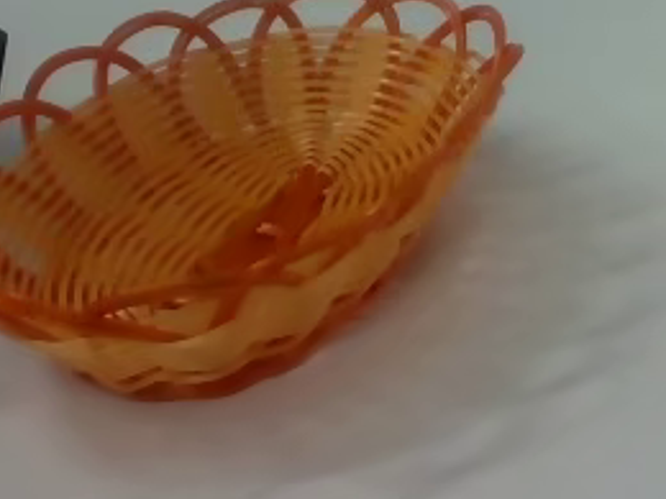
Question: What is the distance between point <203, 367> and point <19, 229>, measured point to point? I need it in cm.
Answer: Approx. 6.2 cm

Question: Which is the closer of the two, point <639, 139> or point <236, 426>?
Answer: Point <236, 426>

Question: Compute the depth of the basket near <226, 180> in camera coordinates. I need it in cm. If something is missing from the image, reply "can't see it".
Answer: Approx. 39.9 cm

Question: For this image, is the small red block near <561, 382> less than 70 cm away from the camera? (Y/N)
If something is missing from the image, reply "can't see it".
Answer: can't see it

